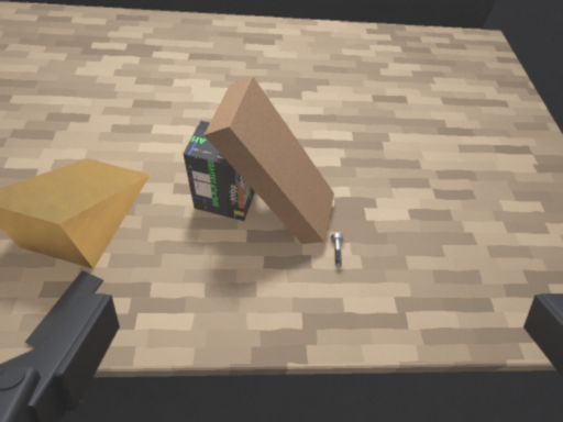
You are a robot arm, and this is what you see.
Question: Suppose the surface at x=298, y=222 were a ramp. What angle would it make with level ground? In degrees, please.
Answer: 90 deg

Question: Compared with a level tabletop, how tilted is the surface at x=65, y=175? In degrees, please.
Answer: 34 deg

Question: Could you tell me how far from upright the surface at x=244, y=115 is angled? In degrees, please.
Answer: 37 deg

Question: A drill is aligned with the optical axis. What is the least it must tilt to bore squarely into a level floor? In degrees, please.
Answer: 34 deg

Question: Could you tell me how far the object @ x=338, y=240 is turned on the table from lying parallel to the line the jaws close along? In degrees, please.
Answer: 88 deg

